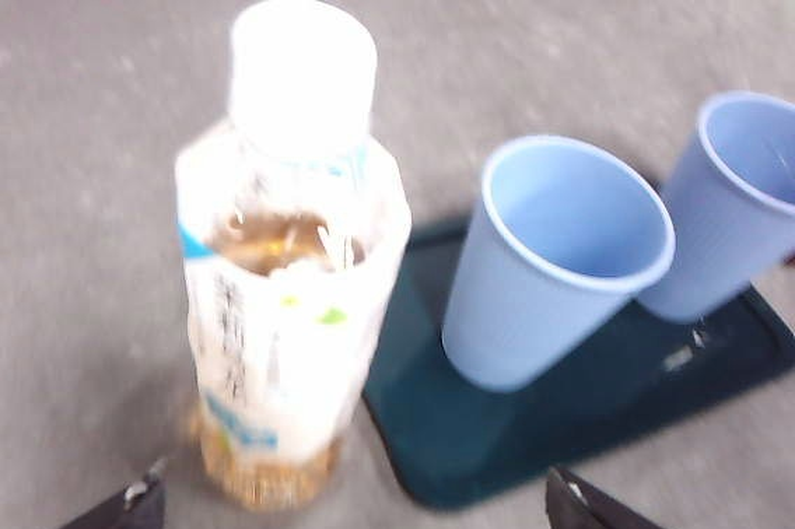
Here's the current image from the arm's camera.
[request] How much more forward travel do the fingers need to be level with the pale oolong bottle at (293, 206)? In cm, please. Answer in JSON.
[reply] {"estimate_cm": 4.8}
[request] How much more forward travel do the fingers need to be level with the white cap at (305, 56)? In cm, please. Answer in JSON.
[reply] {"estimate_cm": 4.2}
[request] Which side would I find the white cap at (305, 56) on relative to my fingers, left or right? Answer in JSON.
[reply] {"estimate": "left"}
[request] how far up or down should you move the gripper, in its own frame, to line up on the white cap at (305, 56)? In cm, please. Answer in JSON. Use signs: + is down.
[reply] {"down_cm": -7.9}
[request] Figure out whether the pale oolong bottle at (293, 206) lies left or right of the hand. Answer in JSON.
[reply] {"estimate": "left"}
